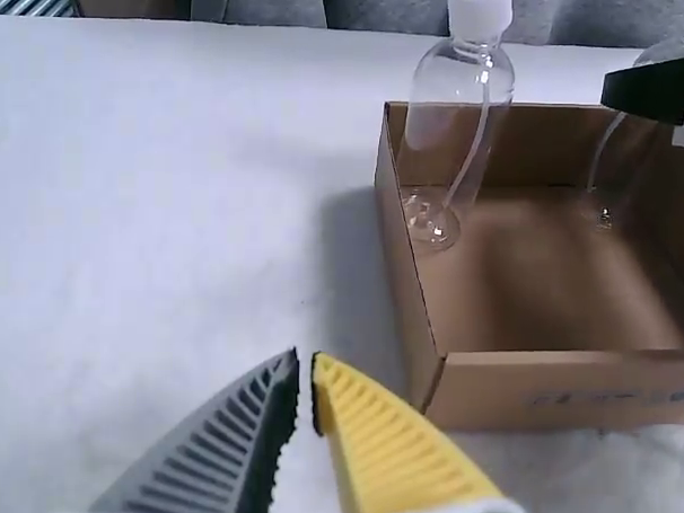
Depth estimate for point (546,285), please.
Point (546,285) appears at a camera distance of 25.5 cm.
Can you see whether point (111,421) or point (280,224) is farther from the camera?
Of point (111,421) and point (280,224), the one sitting further away is point (280,224).
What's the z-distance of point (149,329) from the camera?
From where the picture was taken, point (149,329) is about 23.1 cm away.
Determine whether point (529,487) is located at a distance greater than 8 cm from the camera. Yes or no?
Yes
